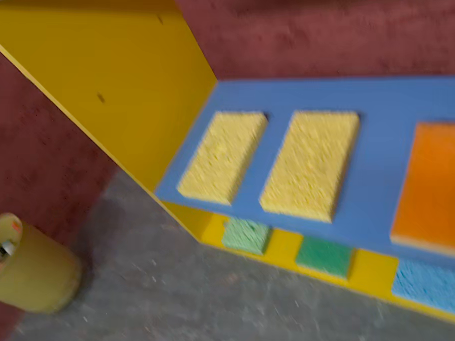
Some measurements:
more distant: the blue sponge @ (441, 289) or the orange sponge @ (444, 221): the blue sponge
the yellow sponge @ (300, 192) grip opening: 8 cm
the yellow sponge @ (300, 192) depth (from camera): 34 cm
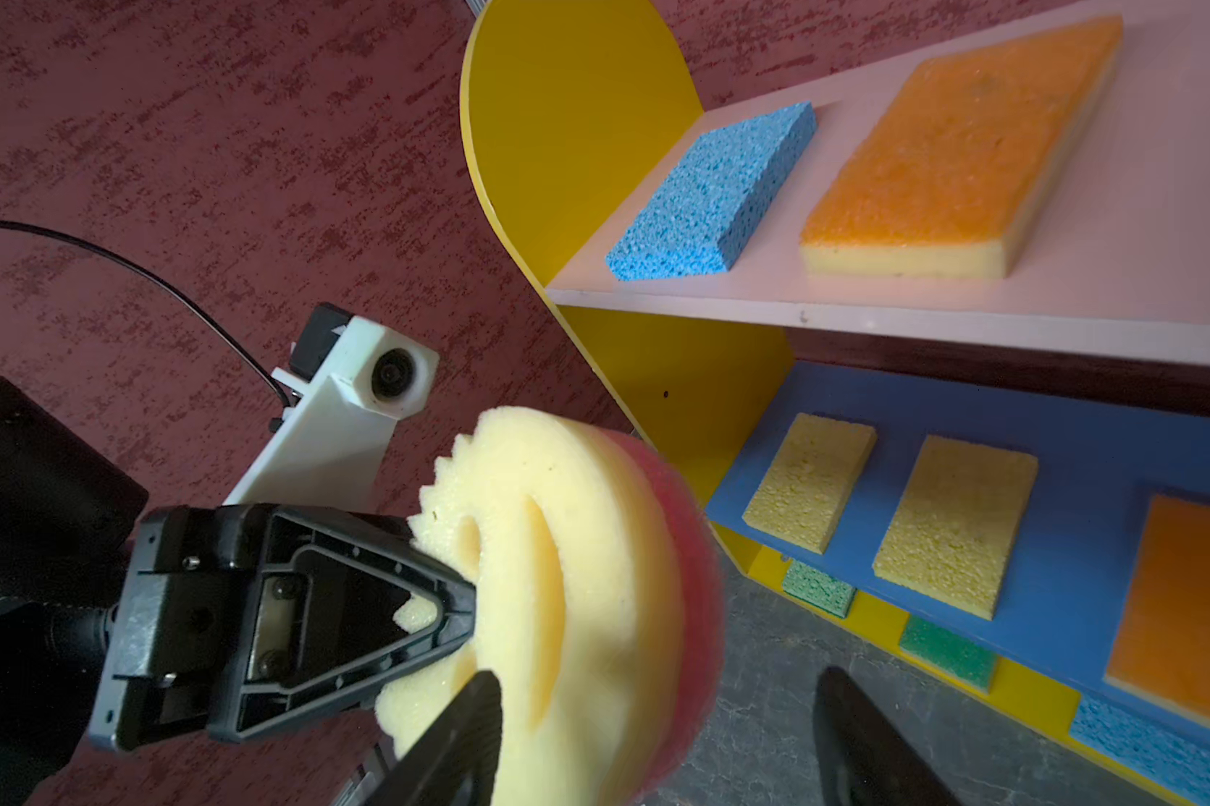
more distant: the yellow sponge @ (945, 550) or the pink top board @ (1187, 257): the yellow sponge
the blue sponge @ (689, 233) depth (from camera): 24 cm
